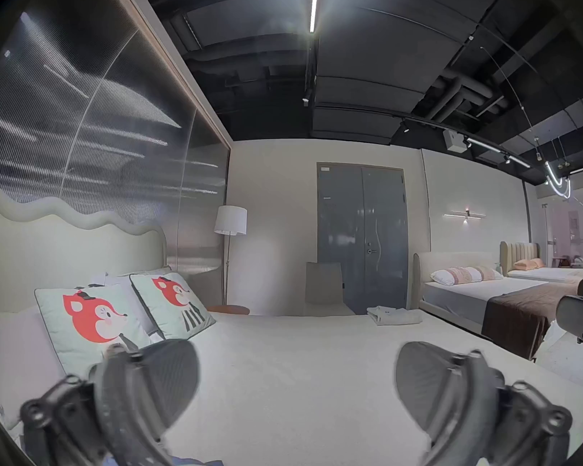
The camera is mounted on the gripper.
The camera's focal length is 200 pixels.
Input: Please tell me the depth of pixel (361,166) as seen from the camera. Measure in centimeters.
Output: 302.3 cm.
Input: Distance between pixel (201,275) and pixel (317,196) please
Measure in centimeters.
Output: 193.2 cm.
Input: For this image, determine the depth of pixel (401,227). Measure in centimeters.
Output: 290.4 cm.
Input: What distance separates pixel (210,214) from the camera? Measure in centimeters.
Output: 248.9 cm.
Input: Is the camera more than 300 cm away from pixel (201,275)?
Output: No.
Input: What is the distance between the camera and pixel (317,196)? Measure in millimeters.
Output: 3003 mm.
